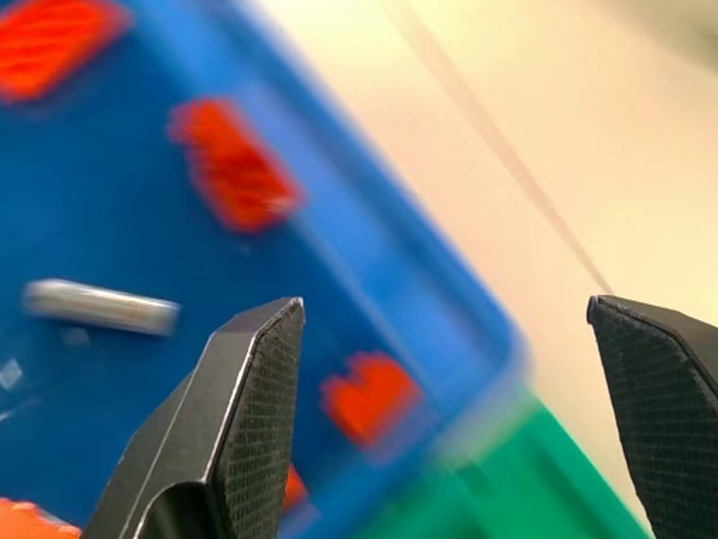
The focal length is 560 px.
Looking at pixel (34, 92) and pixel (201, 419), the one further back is pixel (34, 92).
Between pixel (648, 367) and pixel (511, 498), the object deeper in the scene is pixel (511, 498).
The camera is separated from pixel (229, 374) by 0.070 meters.
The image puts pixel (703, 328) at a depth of 0.076 meters.
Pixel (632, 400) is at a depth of 0.087 meters.
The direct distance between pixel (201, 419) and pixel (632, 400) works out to 0.066 meters.
